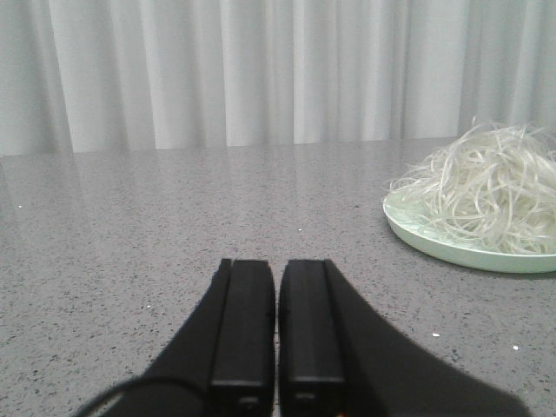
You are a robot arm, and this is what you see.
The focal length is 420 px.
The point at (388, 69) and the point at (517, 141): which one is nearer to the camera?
the point at (517, 141)

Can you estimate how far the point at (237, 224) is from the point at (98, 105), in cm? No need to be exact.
around 49 cm

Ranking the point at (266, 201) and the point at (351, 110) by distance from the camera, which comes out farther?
the point at (351, 110)

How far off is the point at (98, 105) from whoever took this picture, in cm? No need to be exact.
around 79 cm

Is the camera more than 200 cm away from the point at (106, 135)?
nope

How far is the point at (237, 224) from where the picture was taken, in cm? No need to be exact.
around 44 cm

